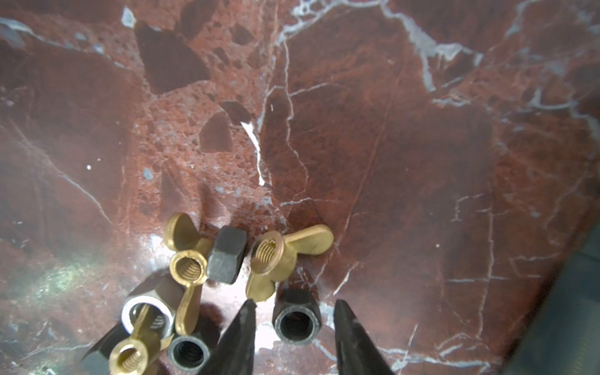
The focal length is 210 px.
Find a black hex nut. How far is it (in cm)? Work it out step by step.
Pixel: (226, 258)
Opposite edges: (211, 250), (242, 260)
Apparent size = sqrt((242 - 211)^2 + (260 - 250)^2) = 33 px
True size ≈ 1.2 cm
Depth = focal length * true size / apparent size = 210 * 1.2 / 33 = 7.6 cm
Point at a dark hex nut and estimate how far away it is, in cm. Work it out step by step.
Pixel: (292, 327)
Opposite edges: (272, 316), (320, 316)
Apparent size = 320 - 272 = 48 px
True size ≈ 2.2 cm
Depth = focal length * true size / apparent size = 210 * 2.2 / 48 = 9.6 cm
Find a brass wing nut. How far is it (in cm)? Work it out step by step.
Pixel: (278, 249)
Opposite edges: (248, 280), (315, 225)
Apparent size = sqrt((315 - 248)^2 + (280 - 225)^2) = 87 px
True size ≈ 3.8 cm
Depth = focal length * true size / apparent size = 210 * 3.8 / 87 = 9.2 cm
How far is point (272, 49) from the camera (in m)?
0.086
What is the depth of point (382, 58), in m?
0.086
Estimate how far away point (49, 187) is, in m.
0.098
